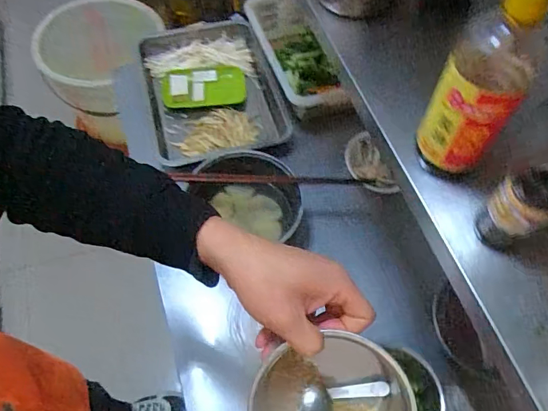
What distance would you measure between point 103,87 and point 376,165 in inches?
27.31

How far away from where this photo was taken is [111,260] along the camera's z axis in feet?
4.661

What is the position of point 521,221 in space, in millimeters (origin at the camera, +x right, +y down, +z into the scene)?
(213, 14, 383)

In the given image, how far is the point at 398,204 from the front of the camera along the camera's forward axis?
858 millimetres

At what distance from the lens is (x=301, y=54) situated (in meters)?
1.006

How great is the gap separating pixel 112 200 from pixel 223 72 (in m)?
0.690

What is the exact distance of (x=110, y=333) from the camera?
4.587 feet

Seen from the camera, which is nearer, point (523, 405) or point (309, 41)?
point (523, 405)

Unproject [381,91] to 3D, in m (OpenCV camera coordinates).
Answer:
(0.191, -0.201, 0.786)

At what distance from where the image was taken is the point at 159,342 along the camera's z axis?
1.405 meters

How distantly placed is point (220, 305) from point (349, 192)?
331 mm

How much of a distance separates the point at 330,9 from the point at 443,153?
0.281 m

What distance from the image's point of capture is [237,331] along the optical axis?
78.4 cm

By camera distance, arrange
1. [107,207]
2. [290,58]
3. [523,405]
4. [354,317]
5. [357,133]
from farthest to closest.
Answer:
[290,58], [357,133], [523,405], [107,207], [354,317]

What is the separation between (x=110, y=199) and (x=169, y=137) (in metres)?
0.565

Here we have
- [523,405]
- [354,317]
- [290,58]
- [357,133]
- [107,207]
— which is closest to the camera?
[354,317]

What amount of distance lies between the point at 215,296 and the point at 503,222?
0.527 meters

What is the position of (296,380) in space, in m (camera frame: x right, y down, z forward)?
(0.022, 0.167, 0.422)

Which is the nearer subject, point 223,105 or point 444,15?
point 444,15

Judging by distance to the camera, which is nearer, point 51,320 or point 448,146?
point 448,146

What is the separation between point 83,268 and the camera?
142.2cm

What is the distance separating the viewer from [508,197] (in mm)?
379

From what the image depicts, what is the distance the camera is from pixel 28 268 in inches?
55.12
